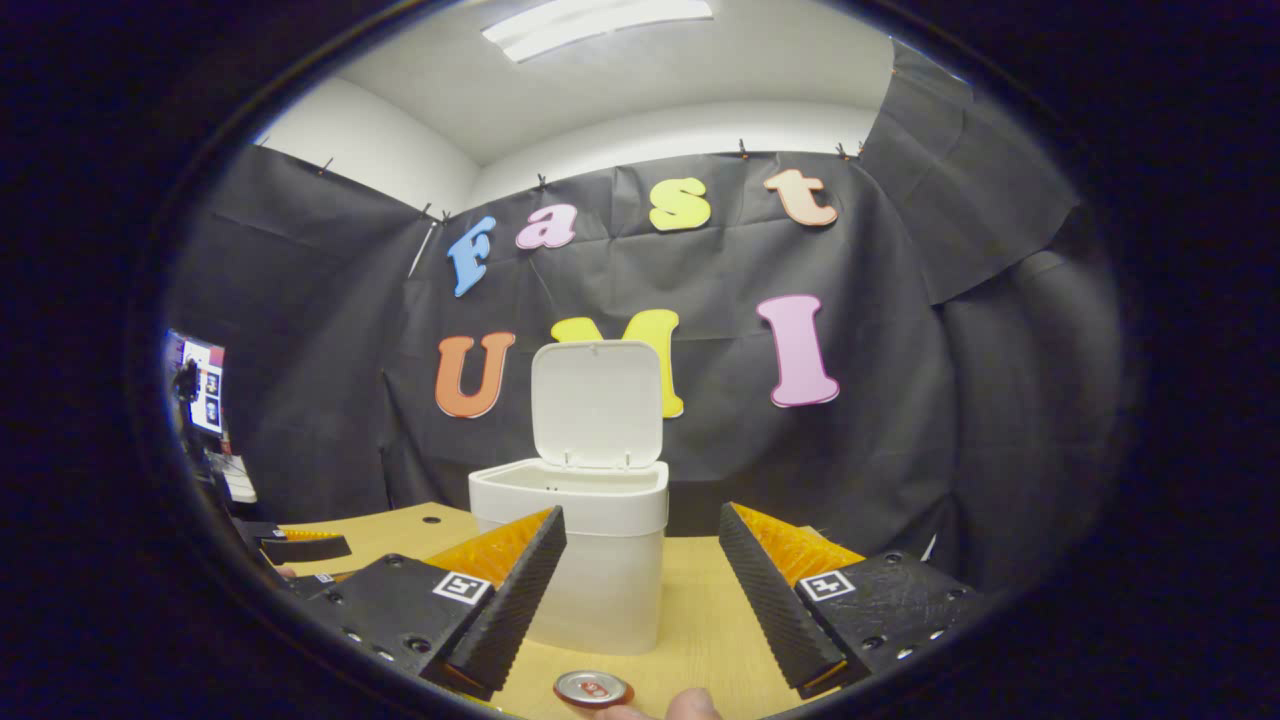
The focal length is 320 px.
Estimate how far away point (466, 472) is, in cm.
82.2
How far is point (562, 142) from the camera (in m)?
1.578
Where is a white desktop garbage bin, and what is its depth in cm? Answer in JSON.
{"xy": [597, 473], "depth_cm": 42.6}
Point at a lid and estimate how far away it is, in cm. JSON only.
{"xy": [597, 376], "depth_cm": 44.8}
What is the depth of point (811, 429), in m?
0.641
